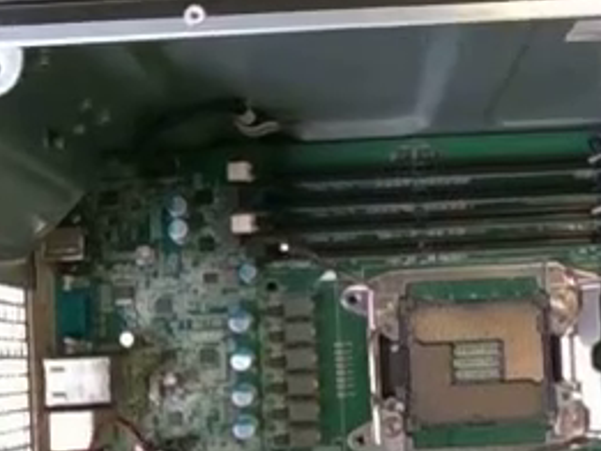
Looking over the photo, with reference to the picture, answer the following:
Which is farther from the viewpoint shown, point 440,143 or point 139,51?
point 440,143

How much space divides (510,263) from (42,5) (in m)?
0.20

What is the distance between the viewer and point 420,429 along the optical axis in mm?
346

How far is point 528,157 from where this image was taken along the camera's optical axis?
35.9 cm

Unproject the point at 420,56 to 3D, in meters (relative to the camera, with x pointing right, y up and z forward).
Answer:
(0.034, 0.047, 0.256)

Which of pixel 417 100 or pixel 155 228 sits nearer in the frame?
pixel 417 100

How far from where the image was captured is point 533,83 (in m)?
0.30

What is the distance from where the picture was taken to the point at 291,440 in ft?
1.14

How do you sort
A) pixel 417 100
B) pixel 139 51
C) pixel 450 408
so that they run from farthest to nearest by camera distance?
pixel 450 408 → pixel 417 100 → pixel 139 51

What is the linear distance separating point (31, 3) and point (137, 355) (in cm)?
17.1

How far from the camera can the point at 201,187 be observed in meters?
0.37

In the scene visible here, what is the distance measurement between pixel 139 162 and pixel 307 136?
68mm

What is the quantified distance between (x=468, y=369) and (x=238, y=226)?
4.13 inches

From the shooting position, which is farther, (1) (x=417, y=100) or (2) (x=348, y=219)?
(2) (x=348, y=219)

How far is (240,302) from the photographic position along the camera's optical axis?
36.1 cm

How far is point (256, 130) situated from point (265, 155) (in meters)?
0.02

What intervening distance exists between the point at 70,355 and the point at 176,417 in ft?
0.16

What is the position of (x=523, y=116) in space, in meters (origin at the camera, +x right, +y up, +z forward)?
(0.084, 0.041, 0.342)

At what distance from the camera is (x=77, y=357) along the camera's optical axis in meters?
0.33

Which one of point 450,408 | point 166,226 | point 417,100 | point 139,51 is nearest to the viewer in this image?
point 139,51

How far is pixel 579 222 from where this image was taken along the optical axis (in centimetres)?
35.3

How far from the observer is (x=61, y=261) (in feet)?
1.13

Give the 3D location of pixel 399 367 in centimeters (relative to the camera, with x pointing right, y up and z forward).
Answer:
(3.9, -5.6, 35.1)
